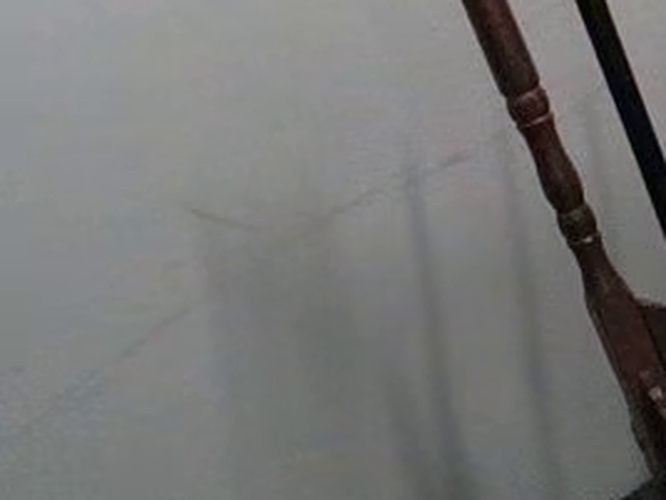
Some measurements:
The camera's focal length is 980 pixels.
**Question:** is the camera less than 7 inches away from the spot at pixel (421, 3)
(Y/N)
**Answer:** N

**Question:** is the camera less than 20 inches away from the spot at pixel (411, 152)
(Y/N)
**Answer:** Y

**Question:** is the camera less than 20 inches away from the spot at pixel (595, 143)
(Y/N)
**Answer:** Y

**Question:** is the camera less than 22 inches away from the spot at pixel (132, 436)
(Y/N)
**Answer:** Y

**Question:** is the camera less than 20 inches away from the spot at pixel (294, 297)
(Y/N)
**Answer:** Y

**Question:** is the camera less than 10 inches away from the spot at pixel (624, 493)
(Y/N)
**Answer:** N

